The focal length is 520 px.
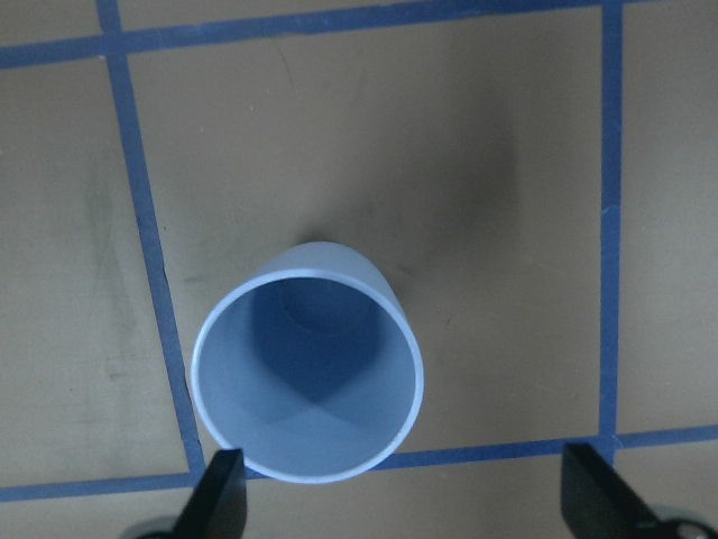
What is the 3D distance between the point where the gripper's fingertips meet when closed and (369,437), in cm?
3.6

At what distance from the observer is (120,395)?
0.291 m

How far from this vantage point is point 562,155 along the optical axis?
0.850 ft

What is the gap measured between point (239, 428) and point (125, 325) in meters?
0.125

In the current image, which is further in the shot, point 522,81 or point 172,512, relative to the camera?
point 172,512

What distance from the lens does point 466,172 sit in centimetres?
26.1

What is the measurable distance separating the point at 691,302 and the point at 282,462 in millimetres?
230

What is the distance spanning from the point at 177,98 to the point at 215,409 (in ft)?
0.502

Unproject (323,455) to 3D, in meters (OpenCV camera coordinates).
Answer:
(-0.014, 0.069, 0.194)

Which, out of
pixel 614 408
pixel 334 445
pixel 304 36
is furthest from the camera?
pixel 614 408

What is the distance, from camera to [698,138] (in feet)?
0.844

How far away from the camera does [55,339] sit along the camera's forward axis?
0.282 meters

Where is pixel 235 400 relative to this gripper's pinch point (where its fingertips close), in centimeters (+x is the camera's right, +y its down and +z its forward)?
(-6.0, -0.8, 3.9)

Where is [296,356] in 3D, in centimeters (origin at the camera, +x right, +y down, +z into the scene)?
(-3.2, 4.3, 25.6)

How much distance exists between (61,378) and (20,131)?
132mm

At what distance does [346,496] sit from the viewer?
0.308m

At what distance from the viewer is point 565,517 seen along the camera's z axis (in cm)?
14.3

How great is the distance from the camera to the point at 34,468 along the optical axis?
0.302m

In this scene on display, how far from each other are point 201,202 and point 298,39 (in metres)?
0.092

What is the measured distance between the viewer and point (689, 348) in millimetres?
285

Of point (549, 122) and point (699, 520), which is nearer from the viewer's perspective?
point (549, 122)

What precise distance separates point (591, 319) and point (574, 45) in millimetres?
139

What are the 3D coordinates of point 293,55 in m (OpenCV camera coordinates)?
(-0.032, -0.101, 0.247)

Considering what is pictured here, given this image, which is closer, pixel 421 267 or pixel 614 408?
pixel 421 267

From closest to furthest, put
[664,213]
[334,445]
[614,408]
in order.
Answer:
[334,445], [664,213], [614,408]

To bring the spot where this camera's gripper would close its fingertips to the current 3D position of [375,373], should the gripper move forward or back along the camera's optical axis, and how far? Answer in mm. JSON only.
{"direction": "forward", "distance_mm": 71}

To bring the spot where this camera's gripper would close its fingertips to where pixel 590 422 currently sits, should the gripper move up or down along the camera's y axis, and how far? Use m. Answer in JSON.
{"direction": "down", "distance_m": 0.029}
